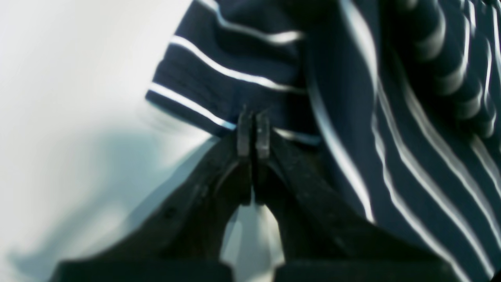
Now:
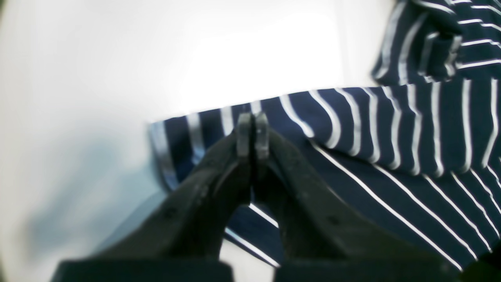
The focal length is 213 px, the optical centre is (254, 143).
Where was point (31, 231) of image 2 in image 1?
out of view
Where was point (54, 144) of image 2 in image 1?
out of view
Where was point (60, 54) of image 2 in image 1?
out of view
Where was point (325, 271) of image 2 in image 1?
on the gripper
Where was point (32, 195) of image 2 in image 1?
out of view
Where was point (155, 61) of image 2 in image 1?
out of view
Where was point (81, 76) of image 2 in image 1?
out of view
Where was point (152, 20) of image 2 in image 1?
out of view
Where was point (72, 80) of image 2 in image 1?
out of view
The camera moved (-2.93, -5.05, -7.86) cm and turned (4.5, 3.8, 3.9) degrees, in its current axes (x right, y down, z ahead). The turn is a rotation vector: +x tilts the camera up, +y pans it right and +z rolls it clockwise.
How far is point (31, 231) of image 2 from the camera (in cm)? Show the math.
Match in image 1: out of view, so can't triangulate
Estimated depth ≈ 15.8 cm
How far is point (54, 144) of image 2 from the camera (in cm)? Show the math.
Match in image 1: out of view, so can't triangulate
Estimated depth ≈ 16.2 cm
